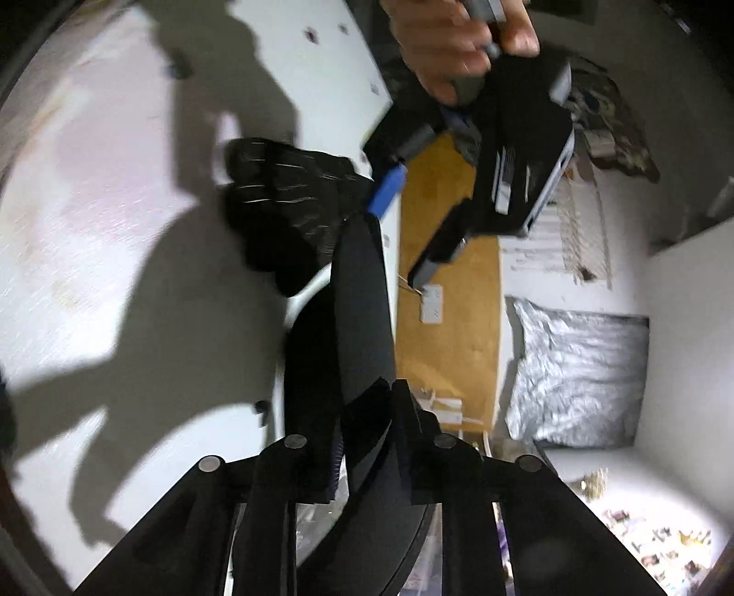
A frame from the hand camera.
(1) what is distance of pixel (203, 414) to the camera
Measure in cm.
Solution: 15 centimetres
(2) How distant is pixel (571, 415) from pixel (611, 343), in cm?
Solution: 42 centimetres
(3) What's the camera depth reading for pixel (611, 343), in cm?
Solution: 101 centimetres
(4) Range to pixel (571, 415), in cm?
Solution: 101 centimetres
